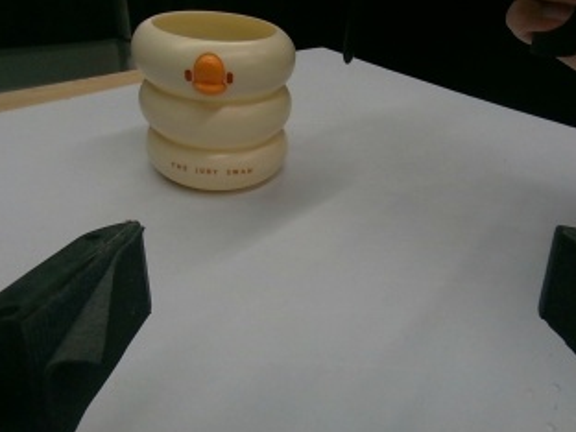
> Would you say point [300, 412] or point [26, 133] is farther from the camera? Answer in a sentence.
I think point [26, 133].
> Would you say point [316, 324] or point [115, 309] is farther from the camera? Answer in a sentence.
I think point [316, 324].
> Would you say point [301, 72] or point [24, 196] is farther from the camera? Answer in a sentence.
I think point [301, 72].
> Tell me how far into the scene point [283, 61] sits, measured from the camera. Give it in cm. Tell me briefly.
Close to 25 centimetres.
